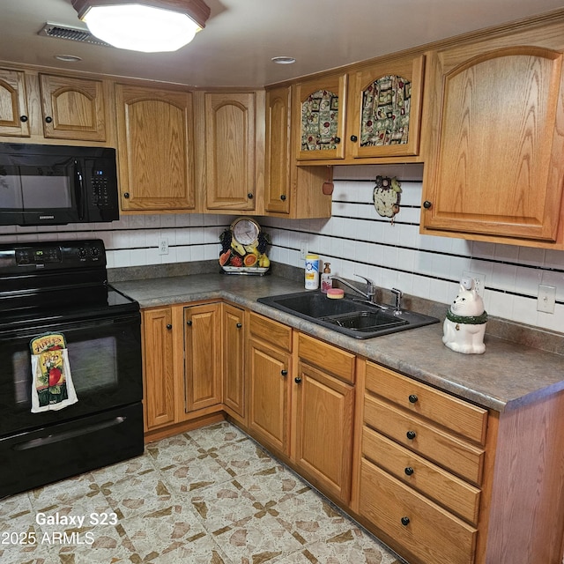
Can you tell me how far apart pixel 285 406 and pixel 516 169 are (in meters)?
1.55

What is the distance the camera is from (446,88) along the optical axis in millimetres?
1993

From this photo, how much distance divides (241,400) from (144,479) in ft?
2.24

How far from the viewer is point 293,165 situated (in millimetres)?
2904

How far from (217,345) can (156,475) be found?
2.62 feet

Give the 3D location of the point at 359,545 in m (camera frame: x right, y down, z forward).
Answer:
(0.33, 1.13, 2.16)

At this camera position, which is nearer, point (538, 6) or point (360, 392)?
point (538, 6)

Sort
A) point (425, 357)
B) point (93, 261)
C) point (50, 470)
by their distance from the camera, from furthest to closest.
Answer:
point (93, 261)
point (50, 470)
point (425, 357)

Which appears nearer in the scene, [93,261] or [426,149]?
[426,149]

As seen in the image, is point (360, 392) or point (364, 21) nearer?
point (364, 21)

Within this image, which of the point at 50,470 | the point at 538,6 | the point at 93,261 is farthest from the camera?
the point at 93,261

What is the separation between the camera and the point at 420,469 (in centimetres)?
188

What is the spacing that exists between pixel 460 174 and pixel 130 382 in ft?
6.43

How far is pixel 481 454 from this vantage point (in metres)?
1.66

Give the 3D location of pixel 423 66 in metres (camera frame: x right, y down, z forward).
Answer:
(0.58, -0.89, 2.09)

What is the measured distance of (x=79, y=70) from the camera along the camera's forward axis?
2625 mm

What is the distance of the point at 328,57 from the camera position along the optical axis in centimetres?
232

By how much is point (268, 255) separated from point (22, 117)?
5.74 ft

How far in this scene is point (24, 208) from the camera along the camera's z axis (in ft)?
8.50

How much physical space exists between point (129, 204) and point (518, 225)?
210cm

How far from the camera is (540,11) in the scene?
1.64 metres

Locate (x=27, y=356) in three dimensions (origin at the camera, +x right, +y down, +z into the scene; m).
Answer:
(-1.20, 0.35, 2.39)

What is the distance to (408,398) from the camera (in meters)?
1.90
